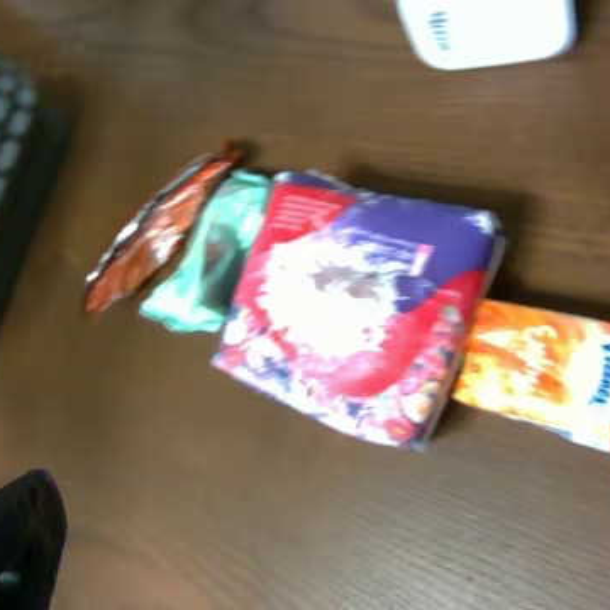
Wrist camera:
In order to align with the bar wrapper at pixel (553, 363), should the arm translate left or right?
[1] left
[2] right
[2]
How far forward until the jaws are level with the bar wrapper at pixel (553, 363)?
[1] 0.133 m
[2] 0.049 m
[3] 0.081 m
[1]
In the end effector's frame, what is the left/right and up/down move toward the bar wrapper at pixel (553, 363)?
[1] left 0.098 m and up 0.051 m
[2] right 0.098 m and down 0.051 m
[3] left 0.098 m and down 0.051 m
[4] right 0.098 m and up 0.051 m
[2]
